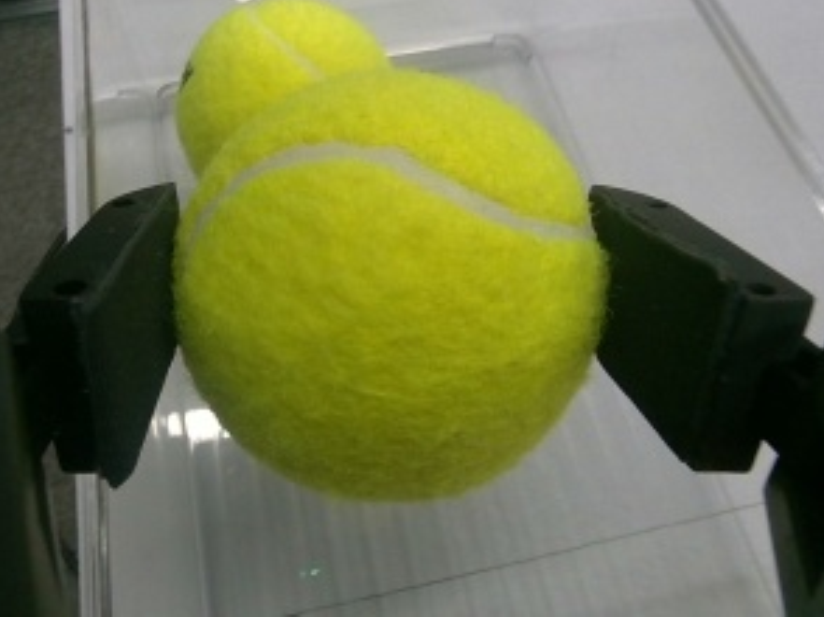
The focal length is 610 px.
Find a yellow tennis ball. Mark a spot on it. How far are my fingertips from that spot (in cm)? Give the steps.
Where the fingertips would meet: pixel (368, 254), depth ≈ 10.8 cm
Yellow tennis ball: pixel (388, 270), depth ≈ 8.0 cm
Forward = object depth - fingertip depth = 8.0 - 10.8 = -2.8 cm
Right of the fingertips ≈ 0.1 cm
Down from the fingertips ≈ 0.3 cm
Straight-line distance = sqrt(forward^2 + right^2 + down^2) = sqrt((-2.8)^2 + 0.1^2 + 0.3^2) = 2.8 cm
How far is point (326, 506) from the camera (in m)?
0.171
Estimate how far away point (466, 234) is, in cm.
8.0
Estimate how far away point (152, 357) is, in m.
0.092
